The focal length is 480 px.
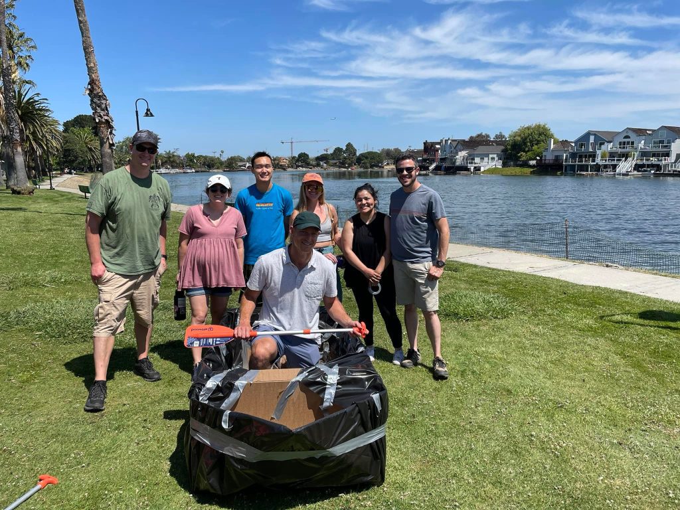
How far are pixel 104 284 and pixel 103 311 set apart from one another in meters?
0.21

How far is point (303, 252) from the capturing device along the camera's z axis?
3.44 m

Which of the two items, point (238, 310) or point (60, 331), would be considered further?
point (60, 331)

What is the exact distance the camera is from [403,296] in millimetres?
4633

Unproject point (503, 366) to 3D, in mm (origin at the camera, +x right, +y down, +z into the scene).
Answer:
(1569, 1066, 4645)

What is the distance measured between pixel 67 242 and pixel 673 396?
1204 cm

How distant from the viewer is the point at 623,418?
3.62m

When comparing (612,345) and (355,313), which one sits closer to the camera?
(612,345)

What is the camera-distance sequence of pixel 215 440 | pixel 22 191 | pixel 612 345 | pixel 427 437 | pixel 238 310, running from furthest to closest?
pixel 22 191 > pixel 612 345 > pixel 238 310 > pixel 427 437 > pixel 215 440

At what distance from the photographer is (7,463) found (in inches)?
119

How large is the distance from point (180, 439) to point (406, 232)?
2.50m

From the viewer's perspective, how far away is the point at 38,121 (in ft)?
109

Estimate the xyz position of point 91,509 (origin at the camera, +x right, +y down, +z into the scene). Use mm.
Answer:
(-1352, 1381, 2635)

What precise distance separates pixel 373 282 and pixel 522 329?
7.18 ft

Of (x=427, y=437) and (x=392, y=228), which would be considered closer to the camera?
(x=427, y=437)

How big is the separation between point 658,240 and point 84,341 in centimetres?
2361

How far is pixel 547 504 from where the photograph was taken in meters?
2.71

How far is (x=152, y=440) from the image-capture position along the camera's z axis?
3305 millimetres

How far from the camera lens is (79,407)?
377 cm

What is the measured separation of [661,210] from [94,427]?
39.9 m

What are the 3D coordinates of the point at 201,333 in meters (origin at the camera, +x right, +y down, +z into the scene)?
(-0.96, 0.54, 3.38)

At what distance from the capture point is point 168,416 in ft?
11.9

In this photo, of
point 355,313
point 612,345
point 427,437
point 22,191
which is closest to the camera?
point 427,437
